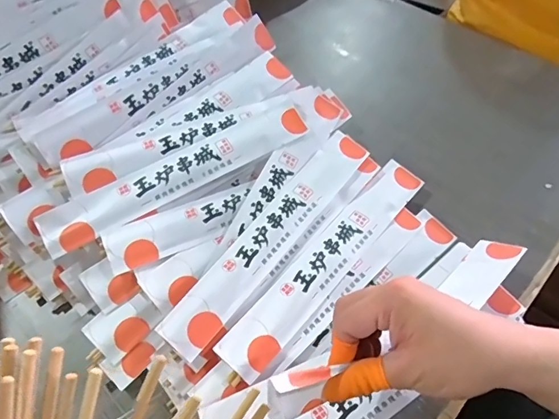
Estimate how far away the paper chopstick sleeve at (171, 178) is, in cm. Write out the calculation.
Endpoints: (43, 240), (299, 112)
Actual size ≈ 29.3 cm
Size in pixels = √((299 - 43)² + (240 - 112)²) = 286 px
Focal length ≈ 440 px
Distance from the camera = focal length × actual size / size in pixels = 440 × 29.3 / 286 = 45.1 cm
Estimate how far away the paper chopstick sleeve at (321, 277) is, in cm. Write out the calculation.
Endpoints: (413, 175), (233, 369)
Actual size ≈ 26.2 cm
Size in pixels = √((413 - 233)² + (369 - 175)²) = 265 px
Distance from the camera = focal length × actual size / size in pixels = 440 × 26.2 / 265 = 43.5 cm
